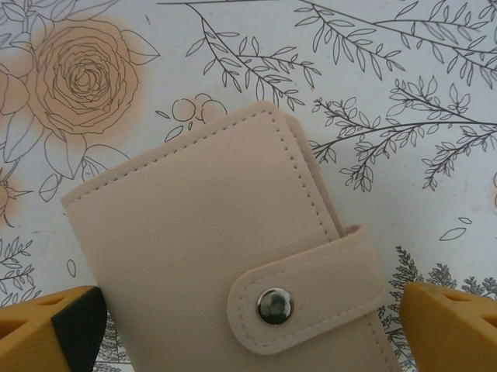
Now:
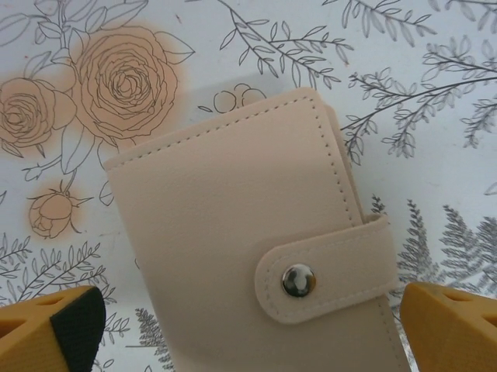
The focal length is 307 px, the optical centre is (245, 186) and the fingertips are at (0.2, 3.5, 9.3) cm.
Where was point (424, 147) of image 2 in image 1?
[382, 183]
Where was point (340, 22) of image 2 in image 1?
[311, 46]
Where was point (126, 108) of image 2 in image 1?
[81, 103]
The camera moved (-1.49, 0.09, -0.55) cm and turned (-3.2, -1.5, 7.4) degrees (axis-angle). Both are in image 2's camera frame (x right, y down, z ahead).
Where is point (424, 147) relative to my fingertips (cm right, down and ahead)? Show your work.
Same point in image 1: (382, 183)
Lens distortion: small
Without the rotation = (382, 183) rotated by (3.2, 1.5, -7.4) degrees = (390, 147)
Parallax in x = 390 - 424 = -34 px
Pixels from centre = 390 - 245 = 145 px
Depth = (focal length * move right - pixels from centre * move ahead) / parallax = (307 * (-1.49) - 145 * (-0.55)) / (-34) = (-457.43 - (-79.75)) / (-34) = -377.68 / (-34) = 11.1 cm
Right of the camera = (x - centre x) * depth / focal length = (424 - 245) * 11.1 / 307 = 6.5 cm
Down from the camera = (y - centre y) * depth / focal length = (147 - 186) * 11.1 / 307 = -1.4 cm
Offset = (right, down, depth) - fingertips = (6.5, -1.4, 11.1) - (0.2, 3.5, 9.3) = (6.3, -4.9, 1.8) cm
Between the fingers? no
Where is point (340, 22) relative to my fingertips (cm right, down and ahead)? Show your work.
Same point in image 1: (311, 46)
Lens distortion: small
Without the rotation = (311, 46) rotated by (3.2, 1.5, -7.4) degrees = (301, 16)
Parallax in x = 301 - 340 = -39 px
Pixels from centre = 301 - 245 = 56 px
Depth = (focal length * move right - pixels from centre * move ahead) / parallax = (307 * (-1.49) - 56 * (-0.55)) / (-39) = (-457.43 - (-30.8)) / (-39) = -426.63 / (-39) = 10.9 cm
Right of the camera = (x - centre x) * depth / focal length = (340 - 245) * 10.9 / 307 = 3.4 cm
Down from the camera = (y - centre y) * depth / focal length = (22 - 186) * 10.9 / 307 = -5.8 cm
Offset = (right, down, depth) - fingertips = (3.4, -5.8, 10.9) - (0.2, 3.5, 9.3) = (3.2, -9.3, 1.6) cm
Between the fingers? no
